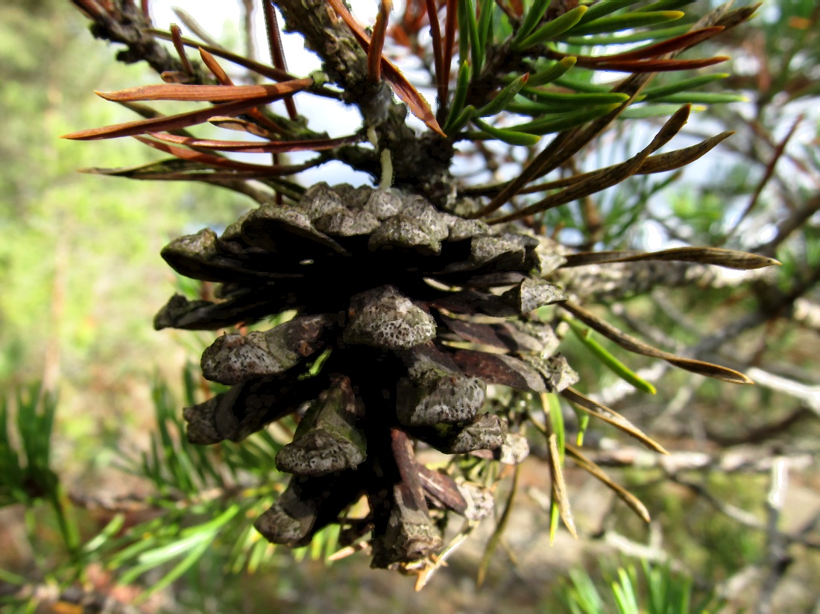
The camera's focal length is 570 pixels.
Edge to edge, the pine cone located at (375, 351) spans 1.7 inches.
